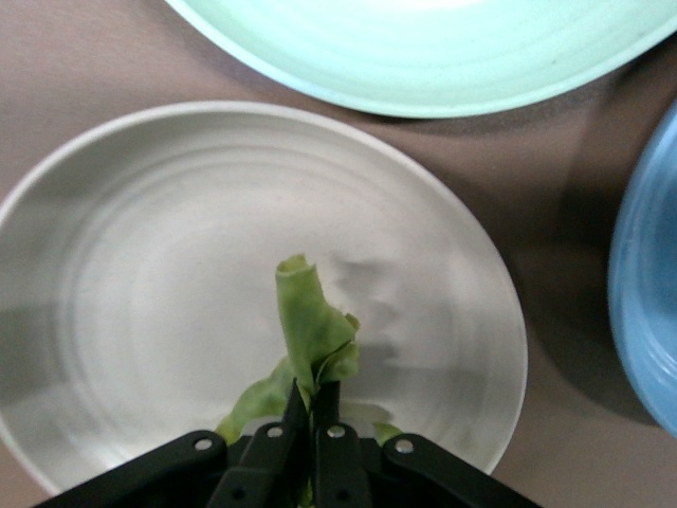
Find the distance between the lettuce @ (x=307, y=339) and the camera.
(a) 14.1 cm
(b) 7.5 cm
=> (a) 14.1 cm
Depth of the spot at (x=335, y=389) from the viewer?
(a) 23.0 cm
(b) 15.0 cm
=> (b) 15.0 cm
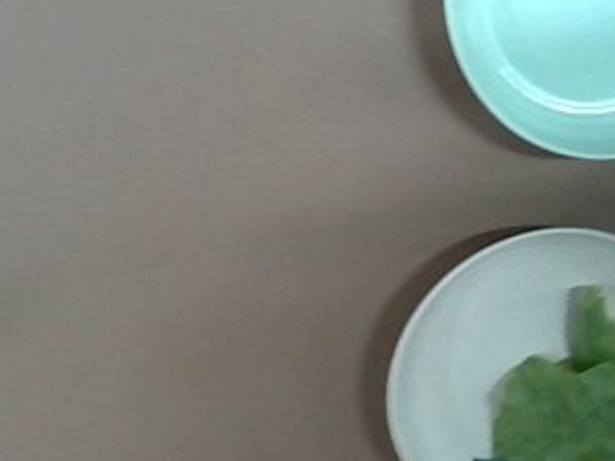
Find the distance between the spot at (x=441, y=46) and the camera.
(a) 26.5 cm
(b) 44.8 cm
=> (b) 44.8 cm
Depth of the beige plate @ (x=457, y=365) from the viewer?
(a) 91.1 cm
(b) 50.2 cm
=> (b) 50.2 cm
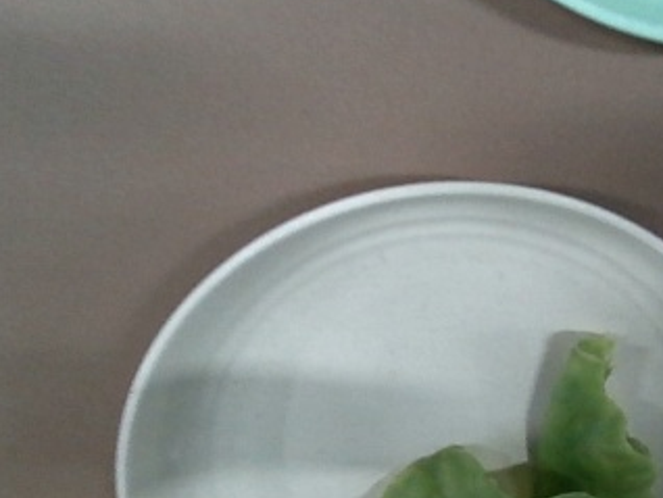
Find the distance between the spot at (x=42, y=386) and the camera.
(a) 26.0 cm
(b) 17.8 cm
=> (a) 26.0 cm
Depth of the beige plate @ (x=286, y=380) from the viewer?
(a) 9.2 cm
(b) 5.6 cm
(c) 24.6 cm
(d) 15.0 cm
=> (c) 24.6 cm
